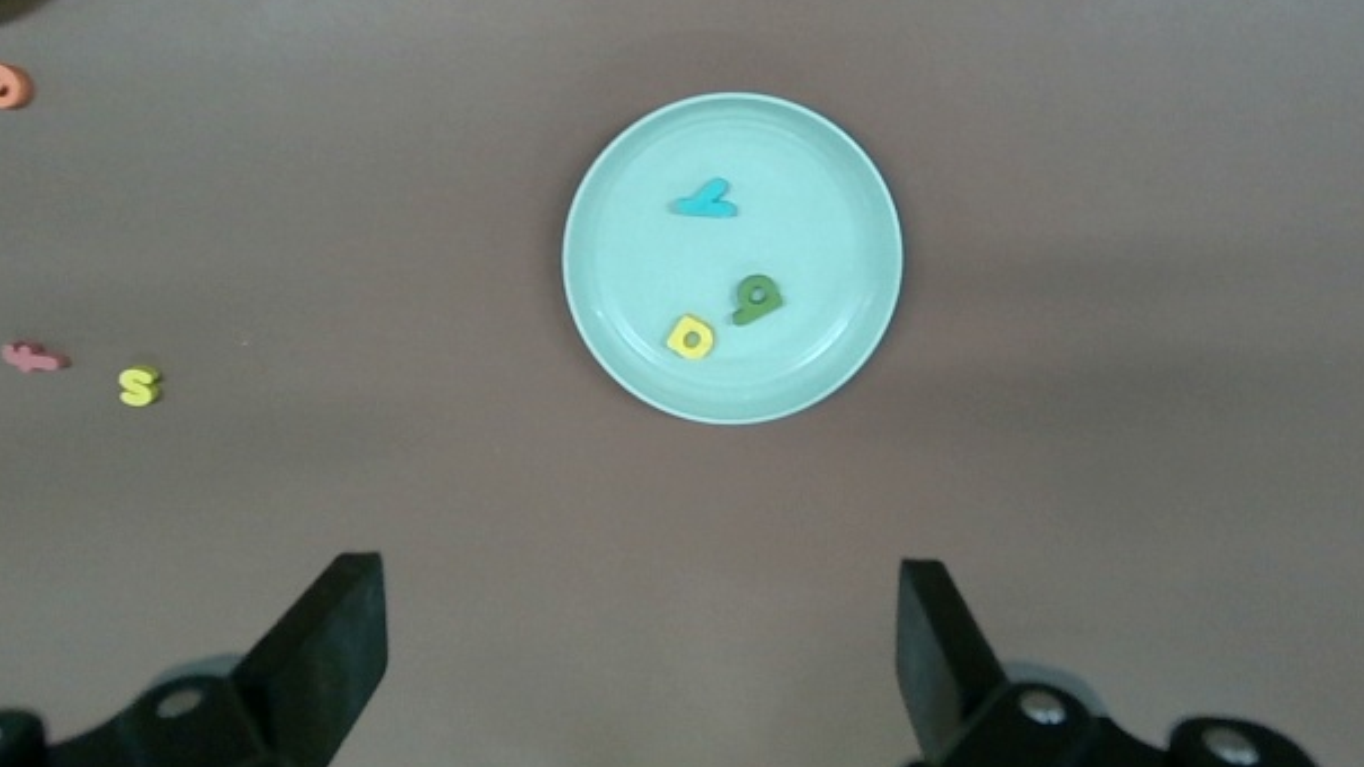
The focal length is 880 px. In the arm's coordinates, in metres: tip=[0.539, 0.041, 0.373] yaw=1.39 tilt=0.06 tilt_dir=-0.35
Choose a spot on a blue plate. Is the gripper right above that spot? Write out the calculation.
Blue plate: at (733, 233)
Where the gripper would land: (688, 250)
Gap right in the picture ≈ 0.027 m
Gap up in the picture ≈ 0.010 m
Picture right, in the arm's axes = (cos(yaw), sin(yaw)) = (cos(1.39), sin(1.39)) = (0.180, 0.984)
Picture up, in the arm's axes = (-sin(yaw), cos(yaw)) = (-0.984, 0.180)
Move = gap right × picture right + gap up × picture up = 0.027 × (0.180, 0.984) + 0.010 × (-0.984, 0.180) = (-0.005, 0.028) m
New position = tip + move = (0.539, 0.041) + (-0.005, 0.028) = (0.534, 0.069) m
Length of the move = √((-0.005)² + 0.028²) = 0.028 m
Lined up (within 0.02 m)? 0.028 ≥ 0.02, so no
